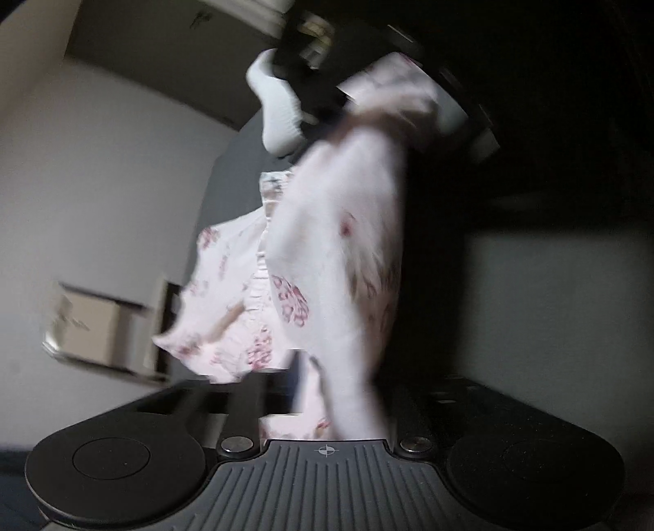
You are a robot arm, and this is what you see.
### Does point (492, 261) or point (69, 288) sit farther from the camera?
point (69, 288)

### Need depth of point (424, 289) from the camera. Use cm. Number only.
16.6

### Estimate the distance from the camera to point (185, 191). Use cm. Number only.
181.7

### Does the camera see point (459, 326) at a greater distance than point (76, 182)?
no

### How much distance separates the camera from point (515, 246)? Use cm. Number only.
13.1

